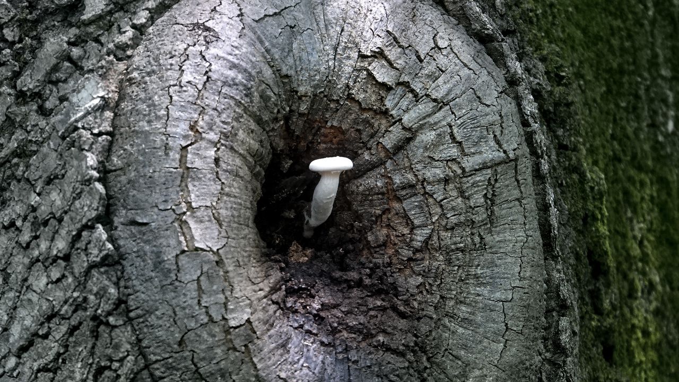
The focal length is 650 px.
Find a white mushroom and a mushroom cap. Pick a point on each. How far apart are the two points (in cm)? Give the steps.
White mushroom: pixel (324, 190), depth ≈ 41.2 cm
Mushroom cap: pixel (331, 164), depth ≈ 39.6 cm
Difference in the image plane ≈ 1.6 cm
Depth difference = 41.2 − 39.6 = 1.6 cm
Total distance = √(difference in the image plane² + depth difference²) = √(1.6² + 1.6²) = 2.3 cm
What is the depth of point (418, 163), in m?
0.41
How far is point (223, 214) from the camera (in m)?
0.37
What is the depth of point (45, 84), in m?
0.38
